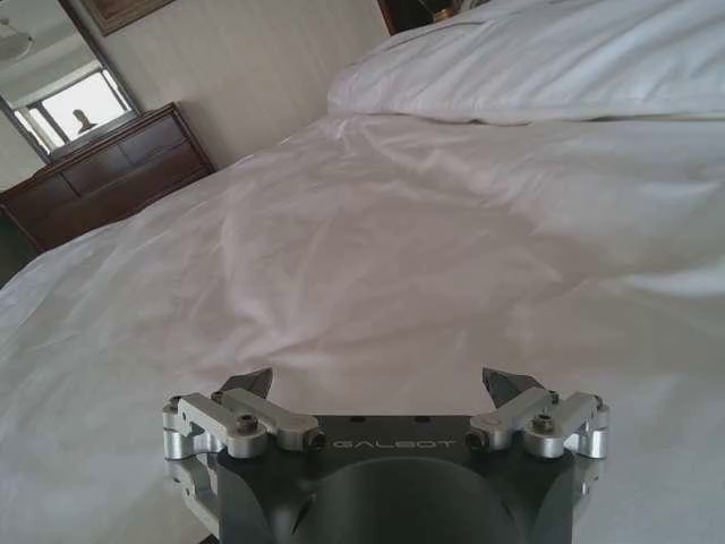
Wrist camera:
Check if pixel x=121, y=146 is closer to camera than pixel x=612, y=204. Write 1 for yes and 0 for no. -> 0
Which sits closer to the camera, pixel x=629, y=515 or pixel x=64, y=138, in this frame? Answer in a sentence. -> Of pixel x=64, y=138 and pixel x=629, y=515, the one nearer the lens is pixel x=629, y=515.
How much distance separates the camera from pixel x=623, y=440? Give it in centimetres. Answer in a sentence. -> Pixel x=623, y=440 has a depth from the camera of 18.9 centimeters.
